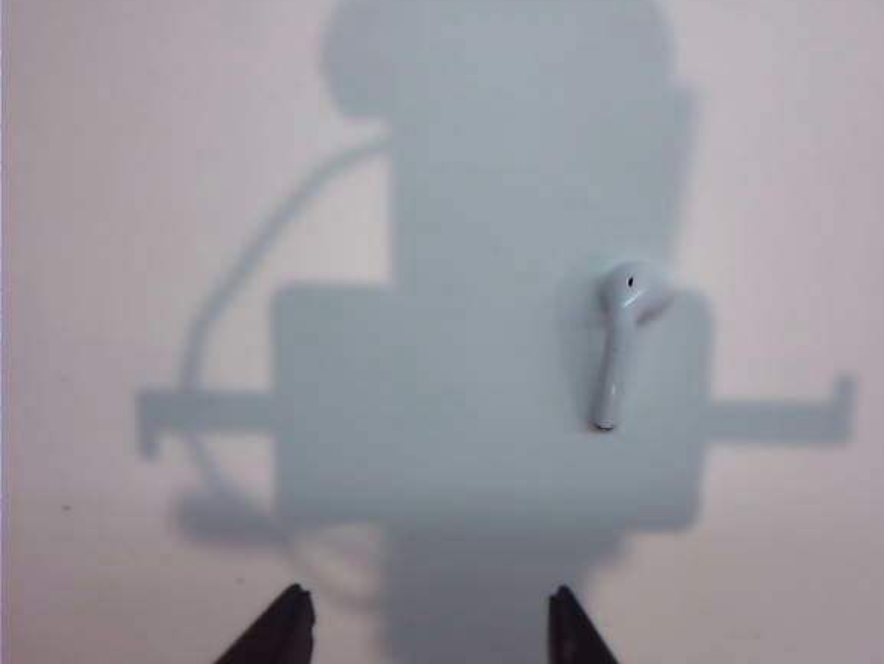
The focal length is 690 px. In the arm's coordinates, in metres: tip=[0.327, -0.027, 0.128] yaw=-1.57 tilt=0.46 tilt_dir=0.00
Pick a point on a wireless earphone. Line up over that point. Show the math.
Wireless earphone: at (635, 295)
Going straight down, the gripper lands at: (470, 448)
Error right in the image ≈ 0.042 m
Error up in the image ≈ 0.042 m
Image right, in the arm's axes = (cos(yaw), sin(yaw)) = (cos(-1.57), sin(-1.57)) = (0.001, -1.000)
Image up, in the arm's axes = (-sin(yaw), cos(yaw)) = (1.000, 0.001)
Move = error right * image right + error up * image up = 0.042 * (0.001, -1.000) + 0.042 * (1.000, 0.001) = (0.042, -0.042) m
Target = tip + move = (0.327, -0.027) + (0.042, -0.042) = (0.369, -0.069) m
Length of the move = sqrt(0.042^2 + (-0.042)^2) = 0.059 m
Lined up before the move (within 0.02 m)? 0.059 >= 0.02, so no
